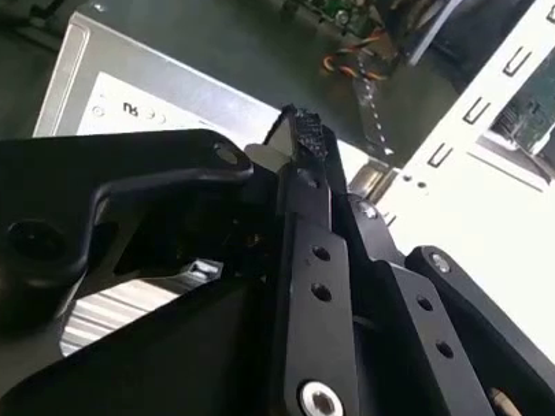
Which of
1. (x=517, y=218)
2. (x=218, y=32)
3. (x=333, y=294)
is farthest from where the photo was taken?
(x=517, y=218)

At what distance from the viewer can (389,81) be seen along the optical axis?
0.922 ft

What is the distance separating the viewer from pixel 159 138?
10.3cm

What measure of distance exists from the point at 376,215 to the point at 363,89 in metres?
0.172

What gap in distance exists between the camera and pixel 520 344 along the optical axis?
0.328ft

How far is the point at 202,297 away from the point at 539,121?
283mm

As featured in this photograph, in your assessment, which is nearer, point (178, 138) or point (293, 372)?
point (293, 372)

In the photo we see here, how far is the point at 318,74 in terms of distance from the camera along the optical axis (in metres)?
0.273

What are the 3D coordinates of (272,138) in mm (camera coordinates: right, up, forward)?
(-1, 20, 152)

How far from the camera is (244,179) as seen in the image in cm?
10.8

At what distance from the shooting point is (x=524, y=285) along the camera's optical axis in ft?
1.588

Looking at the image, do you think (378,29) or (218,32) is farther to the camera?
(378,29)

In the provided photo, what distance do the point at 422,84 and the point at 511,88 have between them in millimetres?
52

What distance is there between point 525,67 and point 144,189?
0.501 feet

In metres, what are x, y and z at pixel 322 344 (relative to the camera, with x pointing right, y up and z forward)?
(0.006, -0.018, 0.074)

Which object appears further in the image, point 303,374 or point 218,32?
point 218,32

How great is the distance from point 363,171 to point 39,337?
0.177 meters

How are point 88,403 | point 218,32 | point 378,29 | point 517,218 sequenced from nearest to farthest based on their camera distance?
point 88,403, point 218,32, point 378,29, point 517,218

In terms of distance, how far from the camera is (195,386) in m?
0.068

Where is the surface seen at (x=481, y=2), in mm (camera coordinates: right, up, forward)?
(74, 75, 189)

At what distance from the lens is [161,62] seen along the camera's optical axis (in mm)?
205

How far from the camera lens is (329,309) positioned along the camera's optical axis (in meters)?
0.081
